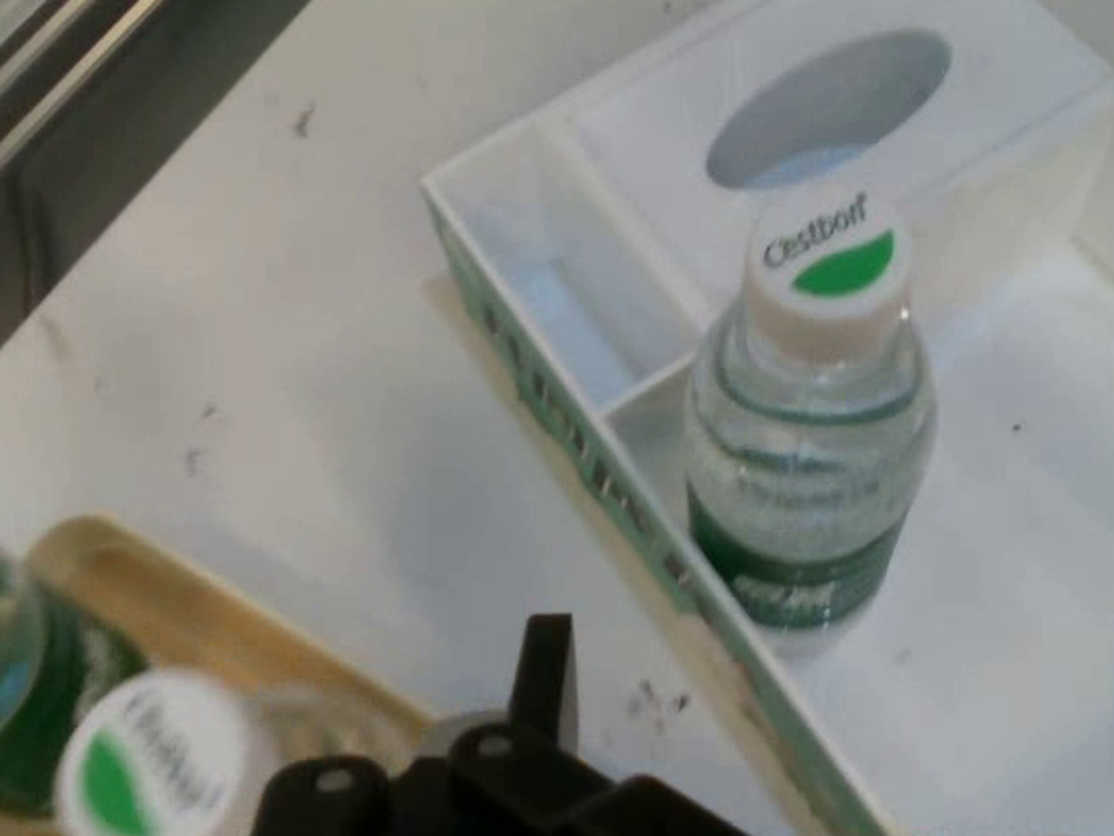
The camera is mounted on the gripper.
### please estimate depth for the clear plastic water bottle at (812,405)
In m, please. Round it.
The clear plastic water bottle at (812,405) has a depth from the camera of 0.26 m.

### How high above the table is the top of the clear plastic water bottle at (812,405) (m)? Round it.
Measured up from the table, the highest point of the clear plastic water bottle at (812,405) is at 0.19 m.

